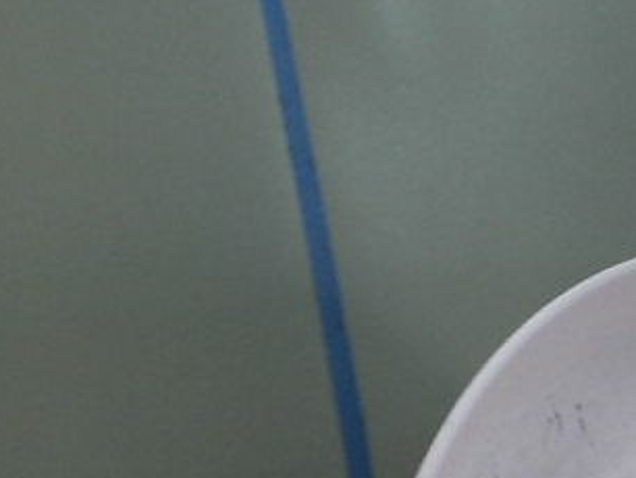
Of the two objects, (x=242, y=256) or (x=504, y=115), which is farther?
(x=504, y=115)

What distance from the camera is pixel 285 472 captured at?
0.34 m

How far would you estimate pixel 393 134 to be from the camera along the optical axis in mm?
413

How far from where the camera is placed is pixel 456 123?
424mm

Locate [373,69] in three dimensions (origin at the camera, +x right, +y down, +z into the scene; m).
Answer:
(0.024, -0.073, 0.423)

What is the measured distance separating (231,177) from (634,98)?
20.0cm

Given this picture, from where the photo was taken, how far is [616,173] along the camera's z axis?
0.44 meters

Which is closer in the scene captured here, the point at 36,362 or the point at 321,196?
the point at 36,362

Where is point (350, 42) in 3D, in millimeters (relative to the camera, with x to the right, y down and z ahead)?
(14, -85, 426)

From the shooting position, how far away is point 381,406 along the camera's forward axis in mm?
360

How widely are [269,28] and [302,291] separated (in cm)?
12.1

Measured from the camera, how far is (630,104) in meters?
0.46

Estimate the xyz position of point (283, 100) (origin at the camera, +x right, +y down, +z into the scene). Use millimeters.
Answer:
(-14, -57, 405)

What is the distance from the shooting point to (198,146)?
38.4 centimetres

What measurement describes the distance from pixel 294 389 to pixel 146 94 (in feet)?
0.43

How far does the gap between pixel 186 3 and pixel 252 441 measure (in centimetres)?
18.8

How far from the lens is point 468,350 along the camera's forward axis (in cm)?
38.0

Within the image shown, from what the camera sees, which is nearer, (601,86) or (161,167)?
(161,167)

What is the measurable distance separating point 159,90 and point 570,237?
18.3 cm

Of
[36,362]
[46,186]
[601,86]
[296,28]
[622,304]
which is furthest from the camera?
[601,86]

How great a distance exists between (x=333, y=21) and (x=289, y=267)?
0.396 feet

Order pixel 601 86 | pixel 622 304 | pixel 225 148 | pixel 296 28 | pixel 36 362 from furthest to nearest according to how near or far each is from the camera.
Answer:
pixel 601 86 > pixel 296 28 > pixel 225 148 > pixel 36 362 > pixel 622 304

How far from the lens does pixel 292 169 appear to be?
392 mm
